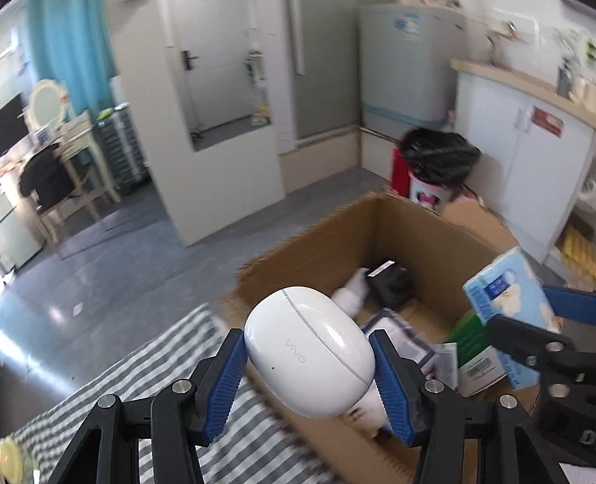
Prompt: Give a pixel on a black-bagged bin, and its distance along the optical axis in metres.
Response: (x=440, y=160), 0.942 meters

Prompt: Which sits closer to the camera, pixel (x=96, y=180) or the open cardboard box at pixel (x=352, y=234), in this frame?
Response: The open cardboard box at pixel (x=352, y=234).

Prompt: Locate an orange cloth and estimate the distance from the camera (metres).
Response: Not in frame.

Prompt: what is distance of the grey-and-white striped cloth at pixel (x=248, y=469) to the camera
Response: Approximately 0.185 meters.

